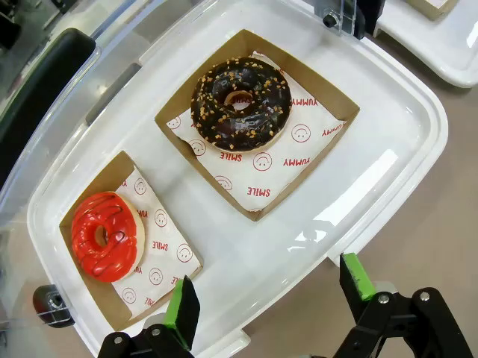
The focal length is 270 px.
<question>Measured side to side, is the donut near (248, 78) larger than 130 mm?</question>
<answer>no</answer>
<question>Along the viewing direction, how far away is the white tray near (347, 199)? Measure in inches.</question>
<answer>It's 8.8 in away.</answer>
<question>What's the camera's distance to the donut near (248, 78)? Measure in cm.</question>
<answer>The camera is 22.8 cm from the donut near (248, 78).</answer>
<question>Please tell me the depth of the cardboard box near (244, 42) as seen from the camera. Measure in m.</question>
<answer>Roughly 0.240 m.</answer>
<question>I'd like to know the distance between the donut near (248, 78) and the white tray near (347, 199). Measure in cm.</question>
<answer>I'd say 13.8 cm.</answer>
